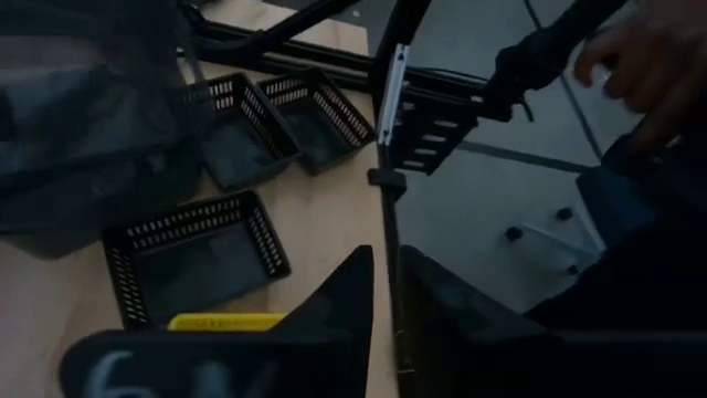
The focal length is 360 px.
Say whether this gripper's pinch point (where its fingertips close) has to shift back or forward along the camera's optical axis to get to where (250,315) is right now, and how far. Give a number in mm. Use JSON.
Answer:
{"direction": "forward", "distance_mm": 230}

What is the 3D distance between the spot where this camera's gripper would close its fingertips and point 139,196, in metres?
0.328

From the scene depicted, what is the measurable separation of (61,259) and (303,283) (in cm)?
25.1

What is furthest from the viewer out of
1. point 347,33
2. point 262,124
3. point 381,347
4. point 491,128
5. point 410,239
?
point 491,128

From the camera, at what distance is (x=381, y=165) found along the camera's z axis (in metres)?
0.558

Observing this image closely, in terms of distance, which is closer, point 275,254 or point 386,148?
point 275,254

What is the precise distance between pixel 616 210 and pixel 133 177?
1314mm

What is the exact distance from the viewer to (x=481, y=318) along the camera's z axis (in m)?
0.063

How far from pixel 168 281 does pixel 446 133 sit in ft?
1.802

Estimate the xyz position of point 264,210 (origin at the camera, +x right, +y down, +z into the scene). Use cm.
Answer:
(-10.2, 0.9, 40.0)

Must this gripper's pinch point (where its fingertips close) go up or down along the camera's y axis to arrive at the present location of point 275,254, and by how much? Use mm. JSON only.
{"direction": "down", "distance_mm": 39}

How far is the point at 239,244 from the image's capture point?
42.8cm

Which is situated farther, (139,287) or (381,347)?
(381,347)

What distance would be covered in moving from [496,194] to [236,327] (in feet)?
5.583

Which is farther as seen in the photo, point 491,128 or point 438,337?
point 491,128

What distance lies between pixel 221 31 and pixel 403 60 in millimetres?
292

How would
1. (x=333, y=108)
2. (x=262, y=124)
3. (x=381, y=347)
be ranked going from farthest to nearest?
(x=333, y=108) → (x=262, y=124) → (x=381, y=347)

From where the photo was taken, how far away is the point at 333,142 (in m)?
0.549

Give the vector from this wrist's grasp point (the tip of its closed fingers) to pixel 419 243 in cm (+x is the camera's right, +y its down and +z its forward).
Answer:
(25.9, 15.6, 141.2)

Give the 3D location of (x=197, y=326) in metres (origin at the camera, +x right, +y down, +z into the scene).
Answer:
(-0.149, 0.117, 0.334)

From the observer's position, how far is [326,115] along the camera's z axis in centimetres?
57.0

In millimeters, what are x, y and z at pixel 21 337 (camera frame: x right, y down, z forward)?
(-306, 124, 325)

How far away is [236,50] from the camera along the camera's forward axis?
0.549 metres

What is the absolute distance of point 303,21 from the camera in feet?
1.666

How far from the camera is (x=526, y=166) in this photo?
2019mm

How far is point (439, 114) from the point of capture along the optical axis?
2.196 ft

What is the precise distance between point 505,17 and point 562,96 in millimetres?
857
